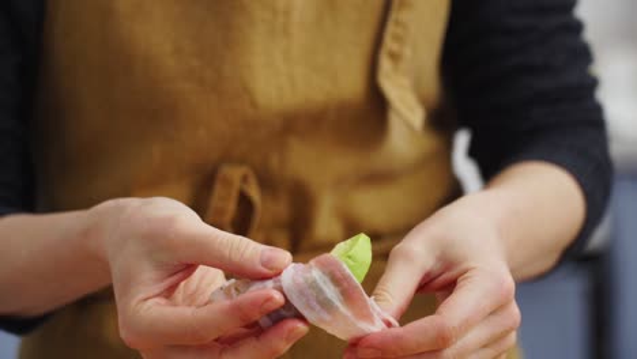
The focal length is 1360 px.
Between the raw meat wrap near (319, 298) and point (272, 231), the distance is 26 cm.
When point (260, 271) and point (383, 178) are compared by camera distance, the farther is point (383, 178).
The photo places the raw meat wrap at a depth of 75 cm.
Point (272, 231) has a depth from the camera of 101 cm.
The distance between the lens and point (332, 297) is 75 cm.
